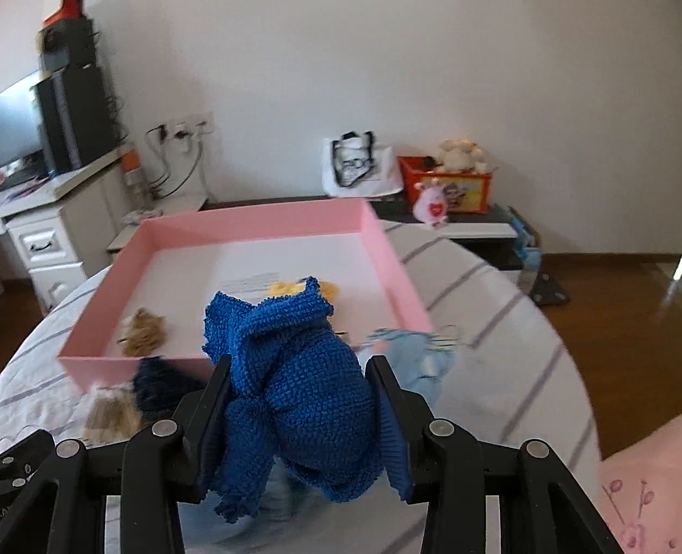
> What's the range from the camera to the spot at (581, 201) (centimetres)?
154.6 cm.
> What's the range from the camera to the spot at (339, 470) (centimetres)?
9.1 cm.
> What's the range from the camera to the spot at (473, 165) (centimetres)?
125.7 cm.
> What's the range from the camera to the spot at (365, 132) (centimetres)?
119.7 cm.
